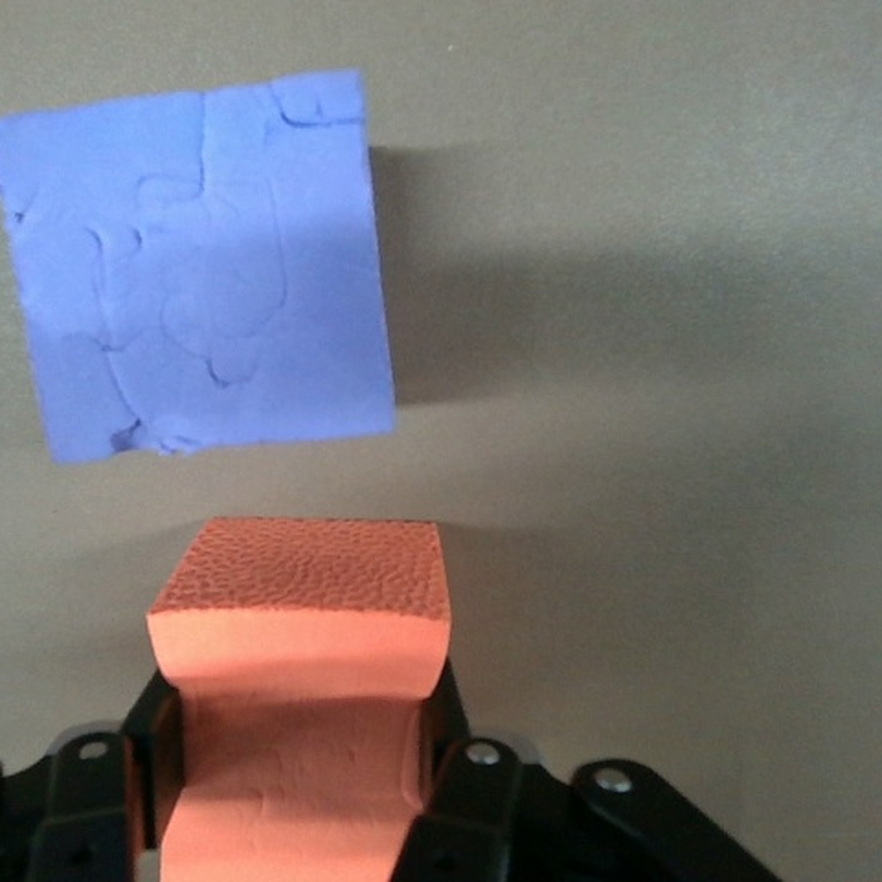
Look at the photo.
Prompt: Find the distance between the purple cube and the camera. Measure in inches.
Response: 4.5 in

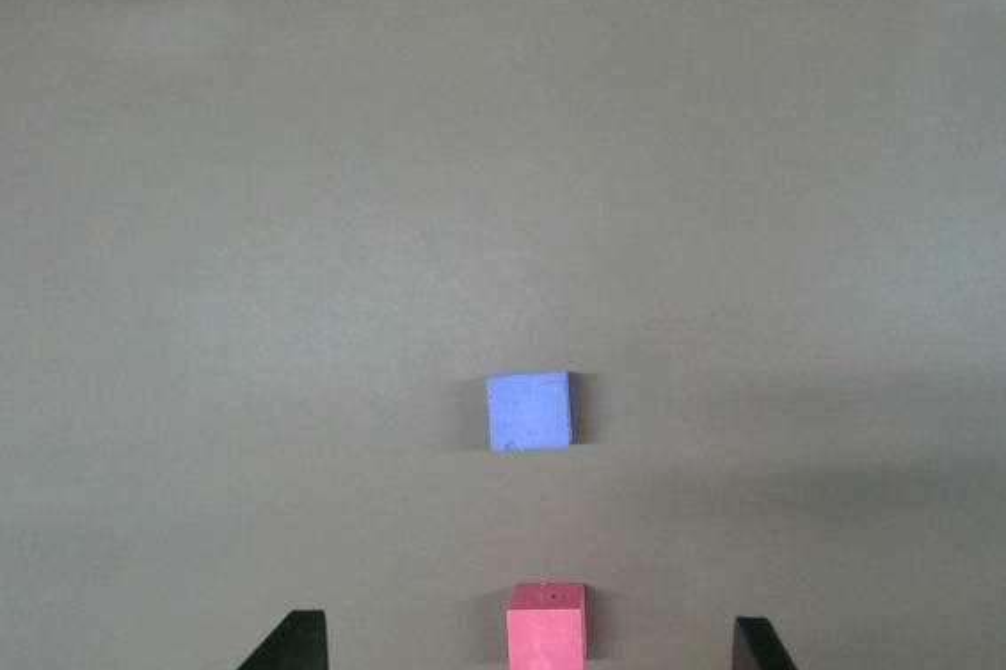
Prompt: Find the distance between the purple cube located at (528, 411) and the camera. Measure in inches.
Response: 21.0 in

